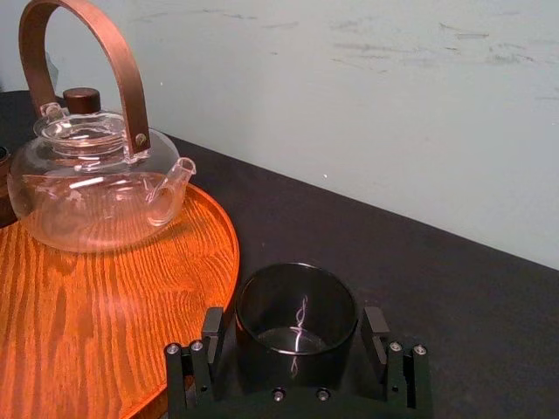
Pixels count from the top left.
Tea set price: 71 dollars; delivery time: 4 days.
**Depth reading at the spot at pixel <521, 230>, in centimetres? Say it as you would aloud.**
Thirty-two centimetres.

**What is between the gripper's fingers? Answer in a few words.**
A dark, shiny cup

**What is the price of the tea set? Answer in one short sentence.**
The tea set costs 71 dollars.

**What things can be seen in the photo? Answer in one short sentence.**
There is a clear teapot with a brown handle, an orange wood-grain tray, a dark cup, a black gripper, a black tabletop and a pale wall.

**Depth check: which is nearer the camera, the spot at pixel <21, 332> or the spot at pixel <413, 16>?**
The spot at pixel <21, 332>.

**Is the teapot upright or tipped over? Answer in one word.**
Upright

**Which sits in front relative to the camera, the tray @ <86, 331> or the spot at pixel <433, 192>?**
The tray @ <86, 331>.

